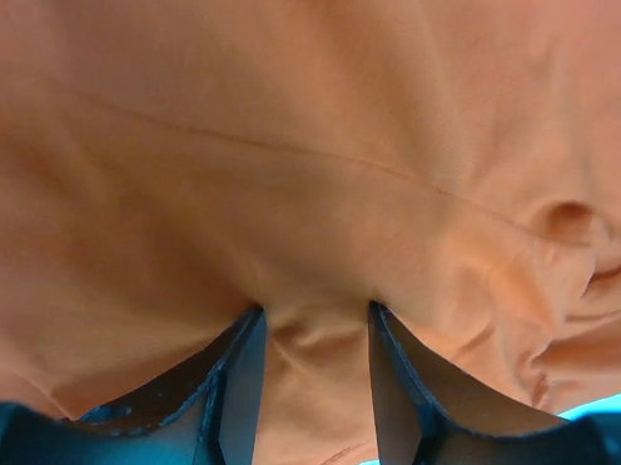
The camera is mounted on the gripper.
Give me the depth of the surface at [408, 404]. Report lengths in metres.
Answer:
It's roughly 0.078 m from the lens.
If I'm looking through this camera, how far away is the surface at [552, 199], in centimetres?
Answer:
It's 16.4 cm away.
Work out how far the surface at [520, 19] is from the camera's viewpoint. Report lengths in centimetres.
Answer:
Estimated at 12.9 cm.
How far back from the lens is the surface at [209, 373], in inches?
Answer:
I'd estimate 3.6 in.
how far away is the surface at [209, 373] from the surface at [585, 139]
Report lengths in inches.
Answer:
That's roughly 5.5 in.
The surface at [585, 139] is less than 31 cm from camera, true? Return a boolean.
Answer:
True
